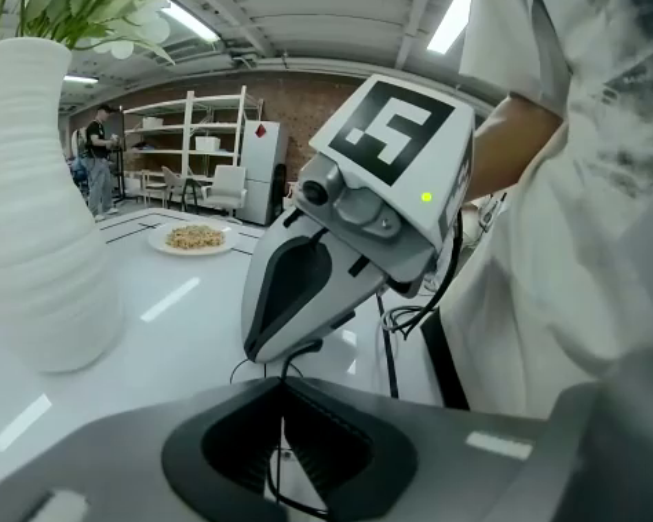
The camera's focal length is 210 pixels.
Relative to the camera, the point at <310, 238> sits at a depth of 14.0 cm.
The camera is separated from the point at <179, 411> by 4.9 cm.
Comparing the point at <321, 284> and the point at <444, 183>, the smaller distance from the camera belongs to the point at <444, 183>.
